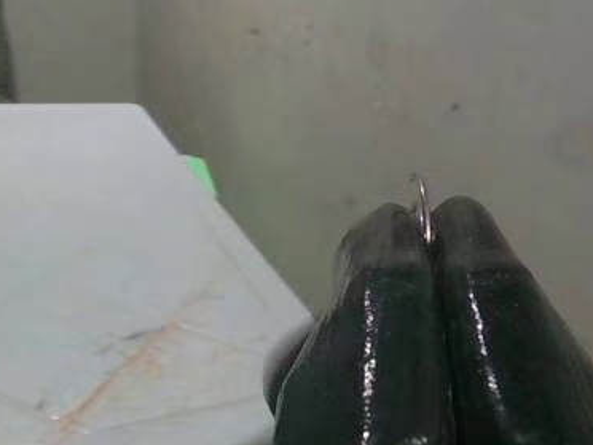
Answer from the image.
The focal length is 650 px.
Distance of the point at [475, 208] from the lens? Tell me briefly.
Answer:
Approximately 9.4cm.
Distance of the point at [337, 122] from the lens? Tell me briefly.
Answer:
Approximately 84.3cm.
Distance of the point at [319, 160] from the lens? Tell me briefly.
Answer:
Approximately 88.7cm.
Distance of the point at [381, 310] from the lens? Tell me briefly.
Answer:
Approximately 6.8cm.
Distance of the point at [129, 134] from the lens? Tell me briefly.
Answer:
Approximately 83.5cm.
